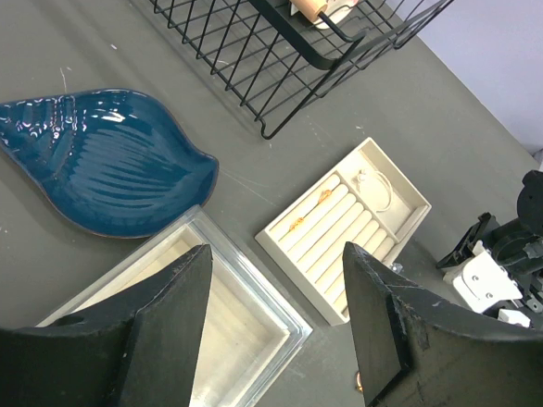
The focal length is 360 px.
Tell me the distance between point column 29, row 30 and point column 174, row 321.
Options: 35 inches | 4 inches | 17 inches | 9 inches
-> 17 inches
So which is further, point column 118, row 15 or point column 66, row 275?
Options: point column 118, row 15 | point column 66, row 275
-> point column 118, row 15
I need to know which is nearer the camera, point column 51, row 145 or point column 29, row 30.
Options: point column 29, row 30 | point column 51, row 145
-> point column 51, row 145
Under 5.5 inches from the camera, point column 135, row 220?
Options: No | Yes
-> No
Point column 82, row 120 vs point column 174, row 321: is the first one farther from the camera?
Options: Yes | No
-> Yes
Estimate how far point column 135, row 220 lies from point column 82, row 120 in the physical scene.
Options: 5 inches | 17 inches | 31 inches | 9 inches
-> 5 inches
